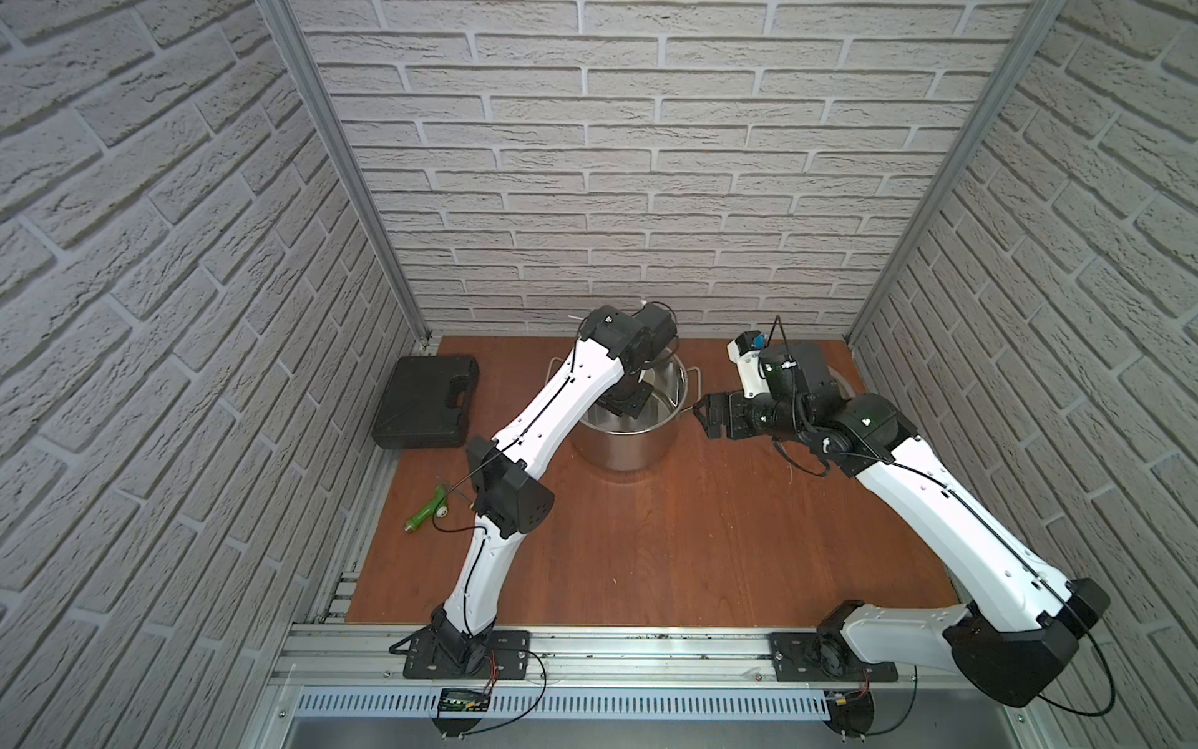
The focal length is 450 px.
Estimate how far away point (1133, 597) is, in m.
0.59
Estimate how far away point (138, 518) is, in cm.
51.9
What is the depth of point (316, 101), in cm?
79.7
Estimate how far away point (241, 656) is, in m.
0.67
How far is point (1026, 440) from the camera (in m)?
0.74
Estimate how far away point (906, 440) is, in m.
0.46
